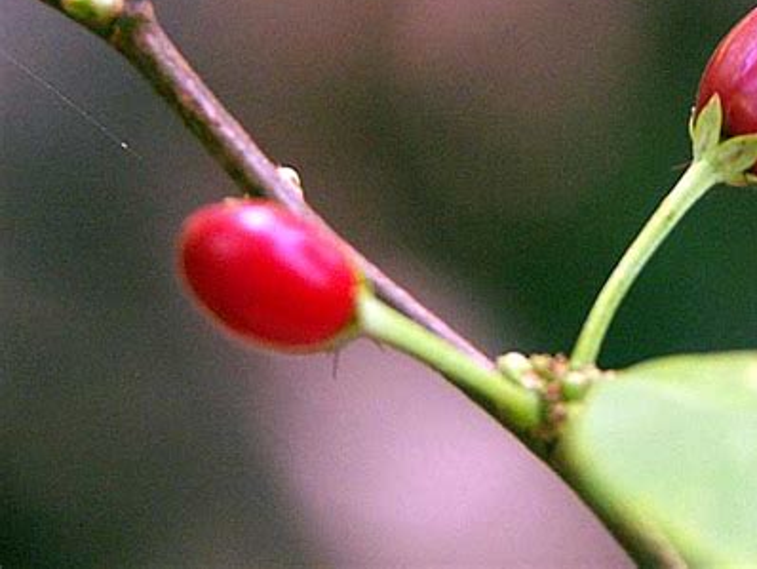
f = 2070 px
Q1. How distant is the branch bud at pixel <94, 4> from the green stem at pixel <640, 257>?
A1. approx 2.7 centimetres

Q2. Guess how far point <259, 177> is from the lens.
A2. Somewhere near 9.4 centimetres.

Q3. Estimate the camera's range to the branch bud at pixel <94, 4>.
A3. I'd say 9.3 centimetres.

Q4. How far into the scene is the green stem at pixel <640, 257>, counting from the camera?
A4. That's 9.3 centimetres.

Q5. Compute the depth of point <672, 413> in camera coordinates.
A5. Its depth is about 7.3 centimetres.

Q6. Estimate how far from the lens point <581, 368> is.
A6. Around 8.5 centimetres.

